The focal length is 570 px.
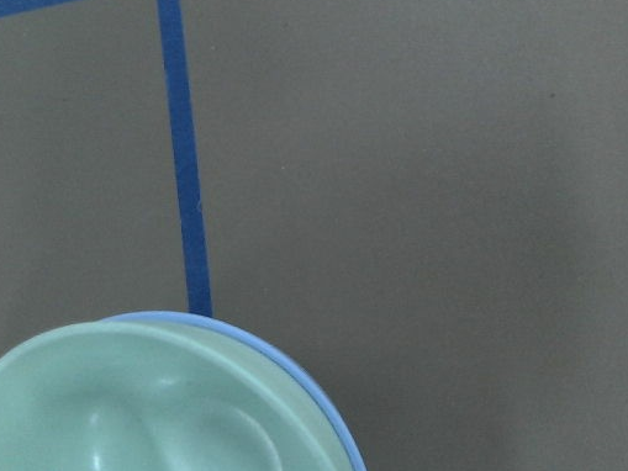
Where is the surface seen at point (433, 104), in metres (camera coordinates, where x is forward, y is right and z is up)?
(0.225, 0.047, 0.052)

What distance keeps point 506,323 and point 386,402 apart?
5.5cm

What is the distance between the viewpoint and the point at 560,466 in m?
0.211

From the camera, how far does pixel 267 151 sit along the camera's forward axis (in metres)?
0.233

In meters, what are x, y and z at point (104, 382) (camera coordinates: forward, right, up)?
(0.190, -0.071, -0.050)

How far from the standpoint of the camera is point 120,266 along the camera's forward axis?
239mm

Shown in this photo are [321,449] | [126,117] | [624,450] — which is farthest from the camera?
[126,117]

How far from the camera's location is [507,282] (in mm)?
218

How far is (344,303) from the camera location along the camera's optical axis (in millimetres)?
225

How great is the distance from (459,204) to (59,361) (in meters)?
0.154

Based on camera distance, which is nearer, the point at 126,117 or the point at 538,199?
the point at 538,199

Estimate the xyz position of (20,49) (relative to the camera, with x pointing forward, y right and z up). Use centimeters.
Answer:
(25.2, -13.1, 8.3)

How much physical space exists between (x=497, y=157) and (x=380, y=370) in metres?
0.094

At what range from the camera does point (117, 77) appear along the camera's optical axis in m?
0.244

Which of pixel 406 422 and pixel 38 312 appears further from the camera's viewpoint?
pixel 38 312

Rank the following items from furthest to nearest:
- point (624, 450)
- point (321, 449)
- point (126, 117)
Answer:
1. point (126, 117)
2. point (624, 450)
3. point (321, 449)

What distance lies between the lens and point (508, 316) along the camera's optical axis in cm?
21.7

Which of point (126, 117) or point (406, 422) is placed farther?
point (126, 117)

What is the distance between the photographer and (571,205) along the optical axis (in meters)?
0.216

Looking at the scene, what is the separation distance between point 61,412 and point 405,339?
127 mm

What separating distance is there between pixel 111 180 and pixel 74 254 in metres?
0.036

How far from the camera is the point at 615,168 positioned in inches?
8.47

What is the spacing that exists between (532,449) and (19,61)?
0.268 m
